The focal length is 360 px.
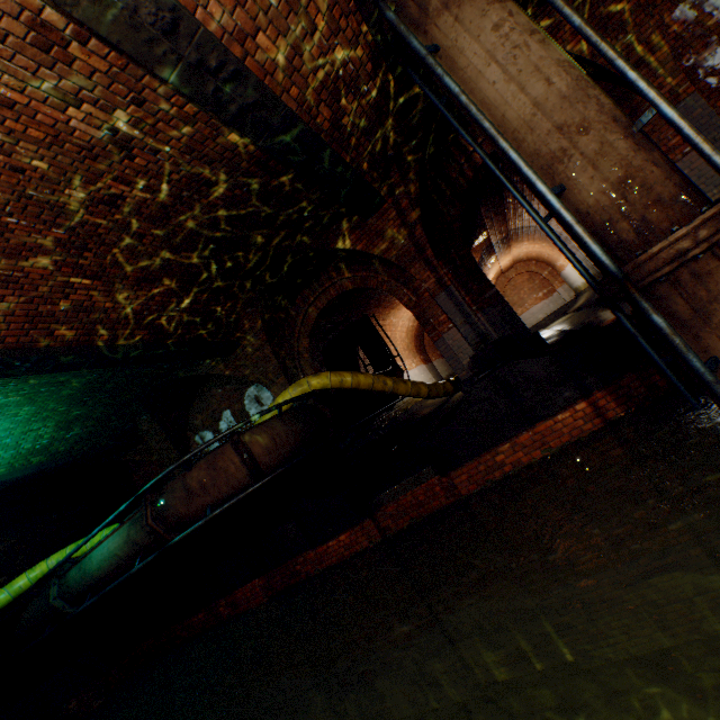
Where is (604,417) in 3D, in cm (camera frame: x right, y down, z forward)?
(357, 84, 525)

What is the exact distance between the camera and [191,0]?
3.09 meters

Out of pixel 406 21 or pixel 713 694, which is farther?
pixel 713 694

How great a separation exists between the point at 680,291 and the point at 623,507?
138 inches

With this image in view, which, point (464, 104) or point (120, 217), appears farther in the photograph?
point (120, 217)

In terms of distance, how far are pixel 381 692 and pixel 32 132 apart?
10165mm

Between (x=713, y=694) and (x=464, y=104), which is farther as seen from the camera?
(x=713, y=694)

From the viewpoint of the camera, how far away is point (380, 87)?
5.34 meters

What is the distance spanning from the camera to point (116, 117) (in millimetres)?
3633

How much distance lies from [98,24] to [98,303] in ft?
13.2

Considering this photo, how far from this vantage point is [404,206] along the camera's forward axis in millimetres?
7621

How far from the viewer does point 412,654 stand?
6805mm

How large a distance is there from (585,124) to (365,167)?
3780mm

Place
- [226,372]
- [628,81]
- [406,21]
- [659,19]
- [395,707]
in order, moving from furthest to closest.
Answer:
[226,372], [395,707], [659,19], [406,21], [628,81]

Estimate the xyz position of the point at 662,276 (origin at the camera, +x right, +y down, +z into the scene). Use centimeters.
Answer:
(275, -76, 328)

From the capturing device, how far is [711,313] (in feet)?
10.5

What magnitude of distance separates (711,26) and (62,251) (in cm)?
1082

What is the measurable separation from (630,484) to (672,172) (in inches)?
162

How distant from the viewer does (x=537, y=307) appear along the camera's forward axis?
25609 mm

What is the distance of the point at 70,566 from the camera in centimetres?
834

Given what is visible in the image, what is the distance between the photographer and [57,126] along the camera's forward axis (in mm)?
3488

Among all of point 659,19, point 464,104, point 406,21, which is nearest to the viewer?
point 464,104

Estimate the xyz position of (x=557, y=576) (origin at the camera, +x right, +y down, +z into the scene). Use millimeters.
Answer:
(3111, 3412, 5672)
